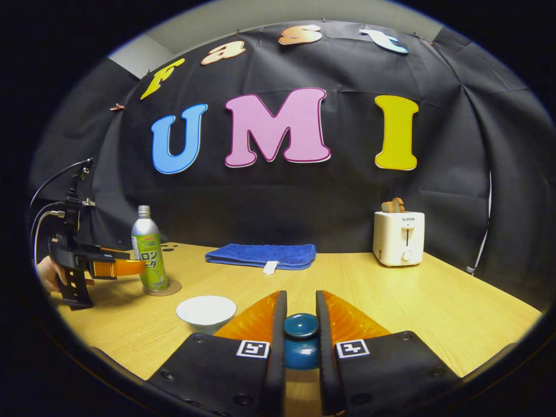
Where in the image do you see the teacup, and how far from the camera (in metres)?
[206, 311], 0.209 metres

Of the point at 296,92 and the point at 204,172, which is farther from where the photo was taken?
the point at 204,172

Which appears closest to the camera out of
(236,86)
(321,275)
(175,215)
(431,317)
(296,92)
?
(431,317)

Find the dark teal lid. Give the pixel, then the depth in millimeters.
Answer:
[300,339], 81 millimeters

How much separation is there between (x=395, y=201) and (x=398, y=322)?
1.418 feet

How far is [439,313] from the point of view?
0.17 meters

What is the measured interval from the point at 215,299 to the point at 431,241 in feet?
2.35

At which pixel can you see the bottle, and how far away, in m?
(149, 255), 0.299 m

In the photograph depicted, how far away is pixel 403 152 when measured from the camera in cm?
50.1

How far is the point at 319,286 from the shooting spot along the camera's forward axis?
15.10 inches

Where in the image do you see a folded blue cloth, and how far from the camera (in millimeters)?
(262,256), 613 millimeters

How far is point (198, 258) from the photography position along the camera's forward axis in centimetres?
63.7

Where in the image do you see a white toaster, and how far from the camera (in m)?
(399, 237), 0.408 m

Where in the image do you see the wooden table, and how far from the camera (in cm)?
[421,307], 20.4 cm

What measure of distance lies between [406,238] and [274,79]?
0.79m

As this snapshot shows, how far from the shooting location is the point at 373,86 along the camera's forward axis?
0.47 metres

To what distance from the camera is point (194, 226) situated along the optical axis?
2.610 ft

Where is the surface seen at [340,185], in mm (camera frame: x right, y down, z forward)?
(217, -92, 613)

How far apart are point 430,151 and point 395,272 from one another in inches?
19.41

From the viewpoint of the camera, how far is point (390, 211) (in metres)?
0.49

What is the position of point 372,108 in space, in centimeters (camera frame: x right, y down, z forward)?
(31.4, -40.4, 49.7)

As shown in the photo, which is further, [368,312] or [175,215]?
[175,215]

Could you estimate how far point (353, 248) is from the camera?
2.162 feet
